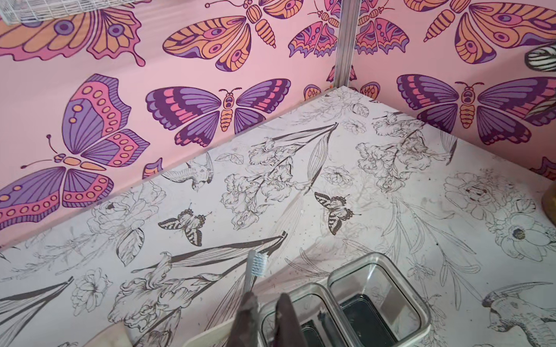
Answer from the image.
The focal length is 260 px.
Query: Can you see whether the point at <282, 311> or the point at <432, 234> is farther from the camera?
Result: point at <432, 234>
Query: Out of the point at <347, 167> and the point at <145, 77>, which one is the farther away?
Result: point at <347, 167>
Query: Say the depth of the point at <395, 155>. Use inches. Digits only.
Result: 22.4
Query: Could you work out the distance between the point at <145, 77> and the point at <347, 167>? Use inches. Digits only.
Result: 17.1
